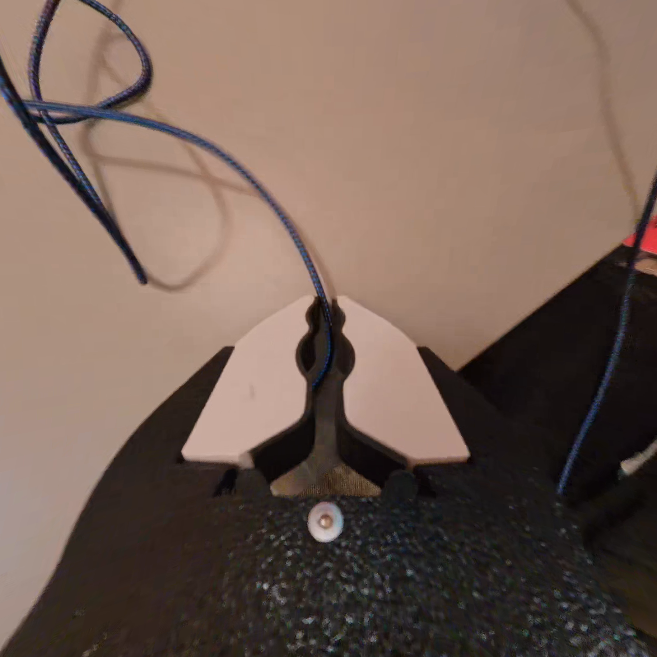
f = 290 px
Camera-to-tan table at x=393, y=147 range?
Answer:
I'd say 13.9 cm.
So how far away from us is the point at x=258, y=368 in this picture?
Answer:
The point at x=258, y=368 sits about 8.6 cm away.
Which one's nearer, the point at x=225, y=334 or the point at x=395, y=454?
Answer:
the point at x=395, y=454
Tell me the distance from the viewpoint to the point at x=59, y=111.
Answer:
Around 14.0 cm.
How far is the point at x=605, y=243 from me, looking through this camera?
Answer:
Depth: 13.7 cm.
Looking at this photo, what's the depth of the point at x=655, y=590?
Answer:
Approximately 12.3 cm.
